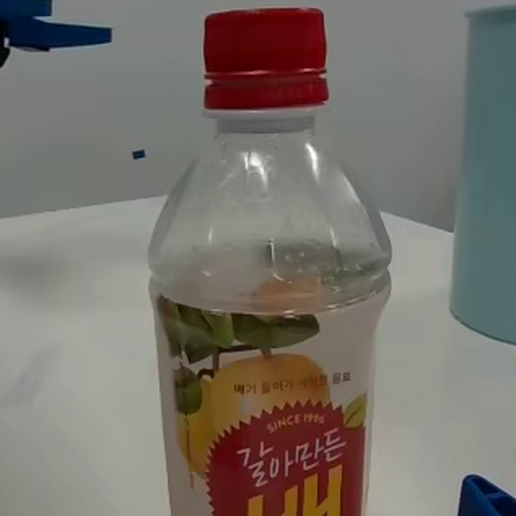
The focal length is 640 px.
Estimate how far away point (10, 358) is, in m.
0.469
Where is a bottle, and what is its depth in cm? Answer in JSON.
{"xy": [267, 288], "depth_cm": 15.6}
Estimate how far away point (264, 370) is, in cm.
16.0
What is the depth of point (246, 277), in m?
0.156
